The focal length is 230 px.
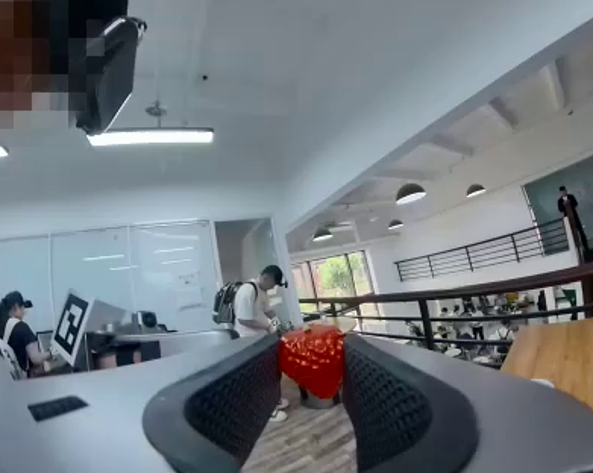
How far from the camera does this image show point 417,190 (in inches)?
109.57

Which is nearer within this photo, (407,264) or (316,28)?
(316,28)

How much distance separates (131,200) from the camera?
93.43 inches

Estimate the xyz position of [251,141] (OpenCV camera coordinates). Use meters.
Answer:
(-0.621, -1.265, 2.915)

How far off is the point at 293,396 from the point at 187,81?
3344mm

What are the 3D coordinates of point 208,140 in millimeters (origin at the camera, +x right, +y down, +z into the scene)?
(-758, -812, 1810)

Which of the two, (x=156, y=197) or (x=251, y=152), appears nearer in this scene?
(x=156, y=197)

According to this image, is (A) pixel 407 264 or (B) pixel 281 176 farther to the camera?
(A) pixel 407 264

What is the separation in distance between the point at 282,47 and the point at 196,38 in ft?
2.572

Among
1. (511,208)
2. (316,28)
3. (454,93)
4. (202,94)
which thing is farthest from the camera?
(511,208)

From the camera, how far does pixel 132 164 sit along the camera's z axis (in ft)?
8.070

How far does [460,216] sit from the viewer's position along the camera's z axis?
5.058 metres

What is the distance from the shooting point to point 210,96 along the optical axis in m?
2.122

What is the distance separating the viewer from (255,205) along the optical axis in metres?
2.920

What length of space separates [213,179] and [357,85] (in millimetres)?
2014

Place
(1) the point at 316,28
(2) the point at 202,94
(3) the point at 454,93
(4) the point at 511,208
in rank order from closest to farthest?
(3) the point at 454,93 < (1) the point at 316,28 < (2) the point at 202,94 < (4) the point at 511,208

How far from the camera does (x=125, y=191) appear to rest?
2366 millimetres

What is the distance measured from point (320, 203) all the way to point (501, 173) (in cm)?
481.8

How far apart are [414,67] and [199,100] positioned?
2086 mm

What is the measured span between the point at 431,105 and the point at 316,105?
54.17 inches

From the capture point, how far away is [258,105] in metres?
2.376

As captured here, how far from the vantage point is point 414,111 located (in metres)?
1.216

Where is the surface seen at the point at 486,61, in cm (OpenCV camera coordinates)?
(94.7, -88.6, 75.5)
